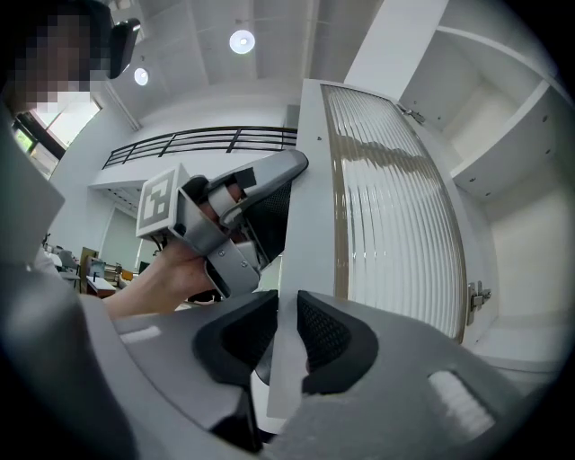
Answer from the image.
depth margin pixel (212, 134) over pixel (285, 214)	1.80 m.
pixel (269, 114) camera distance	2.40 m.
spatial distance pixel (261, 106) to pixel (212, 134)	1.40 m.
